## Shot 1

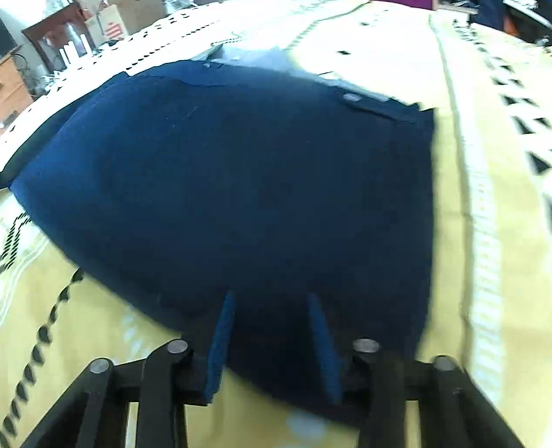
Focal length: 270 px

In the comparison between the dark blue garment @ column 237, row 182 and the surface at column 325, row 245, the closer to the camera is the surface at column 325, row 245.
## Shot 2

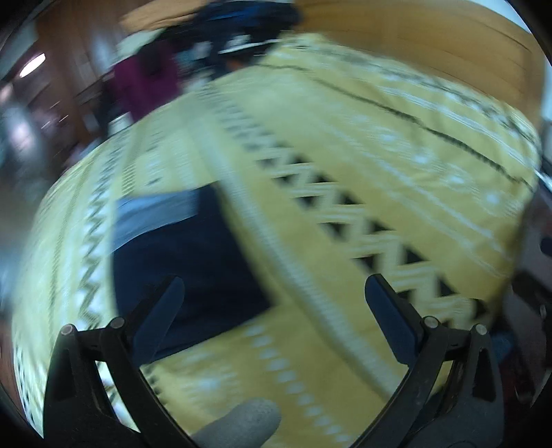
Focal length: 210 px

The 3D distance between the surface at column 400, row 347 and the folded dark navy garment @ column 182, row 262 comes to 27.2 centimetres.
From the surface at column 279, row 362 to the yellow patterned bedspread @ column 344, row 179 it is 32.4 centimetres.
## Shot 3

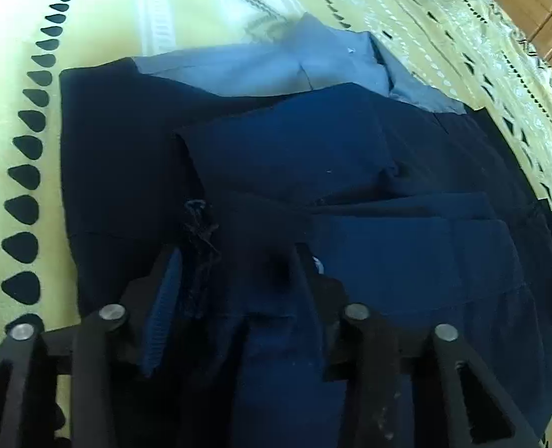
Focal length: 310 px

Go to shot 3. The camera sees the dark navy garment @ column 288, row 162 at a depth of 15.0 centimetres.
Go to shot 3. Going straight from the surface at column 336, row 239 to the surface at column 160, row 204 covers 7.8 centimetres.
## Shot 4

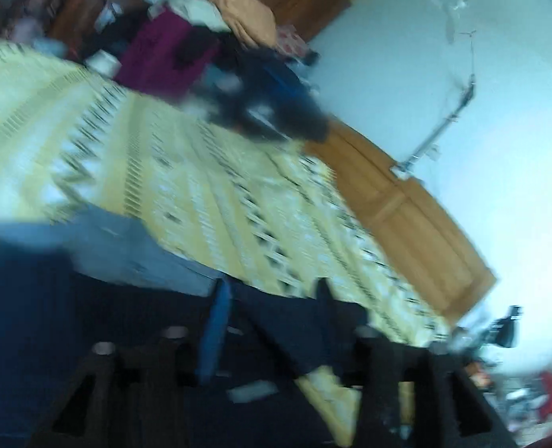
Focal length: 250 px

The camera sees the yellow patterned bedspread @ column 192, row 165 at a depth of 65.8 centimetres.
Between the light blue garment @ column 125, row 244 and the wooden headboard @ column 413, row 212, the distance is 115.1 centimetres.
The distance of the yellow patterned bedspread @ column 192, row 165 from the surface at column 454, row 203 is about 112.8 centimetres.
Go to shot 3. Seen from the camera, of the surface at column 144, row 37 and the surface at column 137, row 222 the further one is the surface at column 144, row 37.
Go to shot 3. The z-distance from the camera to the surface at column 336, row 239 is 13.9 centimetres.
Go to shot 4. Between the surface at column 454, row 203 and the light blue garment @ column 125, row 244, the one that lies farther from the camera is the surface at column 454, row 203.
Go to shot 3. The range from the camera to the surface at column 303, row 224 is 13.6 centimetres.
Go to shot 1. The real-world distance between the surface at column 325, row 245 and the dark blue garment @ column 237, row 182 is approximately 6.5 centimetres.
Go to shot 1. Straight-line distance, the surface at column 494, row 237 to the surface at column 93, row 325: 27.5 centimetres.
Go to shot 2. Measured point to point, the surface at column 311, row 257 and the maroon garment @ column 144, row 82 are 135.5 centimetres apart.
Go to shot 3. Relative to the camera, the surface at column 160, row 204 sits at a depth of 12.1 centimetres.
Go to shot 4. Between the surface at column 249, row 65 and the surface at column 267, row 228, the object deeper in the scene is the surface at column 249, row 65.
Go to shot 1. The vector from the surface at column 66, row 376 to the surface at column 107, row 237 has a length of 10.3 centimetres.
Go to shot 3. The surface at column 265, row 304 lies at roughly 12.1 centimetres from the camera.
